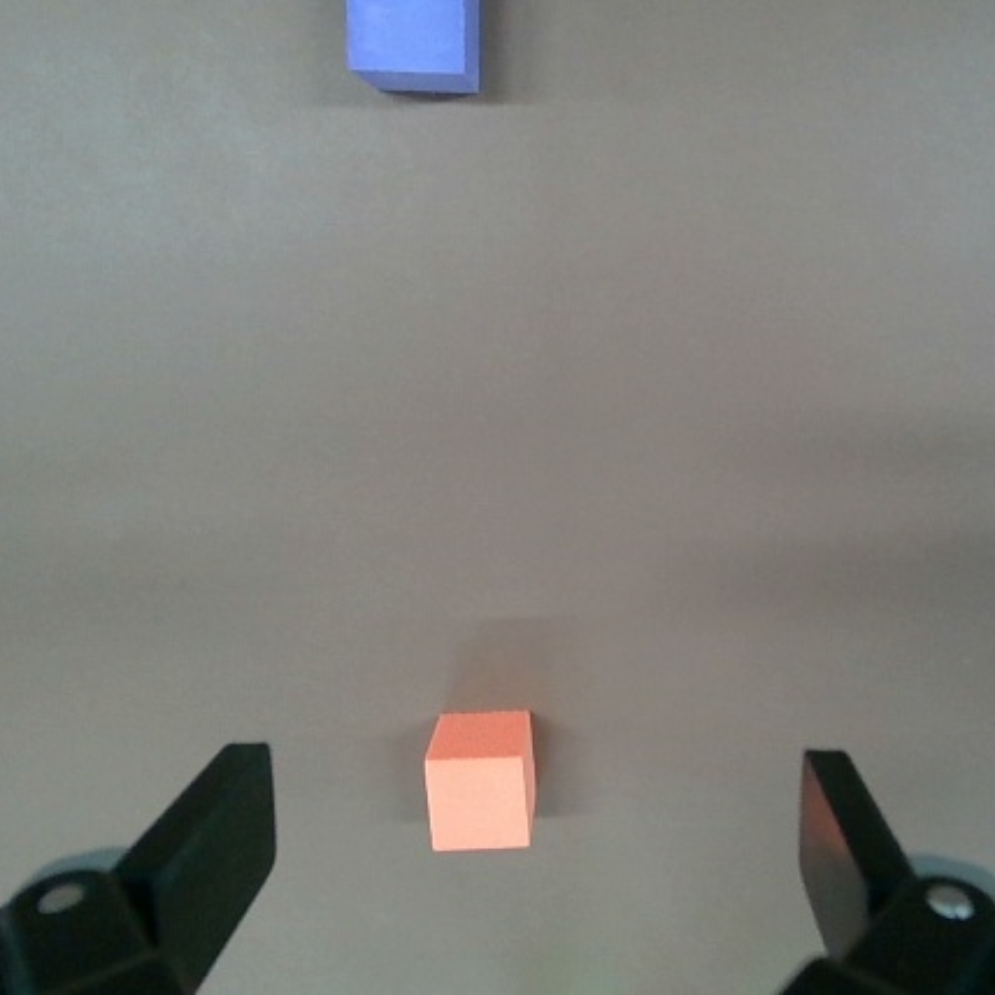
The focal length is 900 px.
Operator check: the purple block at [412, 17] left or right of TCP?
The answer is left.
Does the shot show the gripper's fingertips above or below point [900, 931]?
In the shot, the gripper's fingertips are above point [900, 931].
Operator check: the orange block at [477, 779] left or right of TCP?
The answer is left.
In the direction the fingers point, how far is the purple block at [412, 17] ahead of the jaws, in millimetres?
317 millimetres more.
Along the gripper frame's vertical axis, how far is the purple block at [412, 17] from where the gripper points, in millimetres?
Move the gripper 238 millimetres up.
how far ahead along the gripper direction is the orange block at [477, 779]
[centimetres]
Close to 36.1 centimetres.
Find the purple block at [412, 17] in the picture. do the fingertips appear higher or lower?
The fingertips are lower in the picture.
